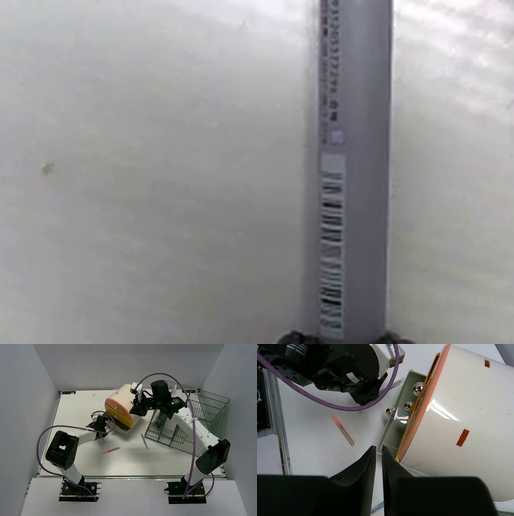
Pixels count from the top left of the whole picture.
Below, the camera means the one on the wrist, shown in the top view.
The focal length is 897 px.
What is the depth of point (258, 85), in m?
0.142
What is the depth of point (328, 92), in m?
0.132
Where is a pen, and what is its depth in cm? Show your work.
Pixel: (351, 113)
Opposite edges: (318, 70), (390, 71)
Span in the image = √((390 − 318)² + (71 − 70)²) = 72 px
True span ≈ 1.1 cm
Depth = focal length × true span / span in the image = 897 × 1.1 / 72 = 13.7 cm
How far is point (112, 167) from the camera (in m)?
0.144
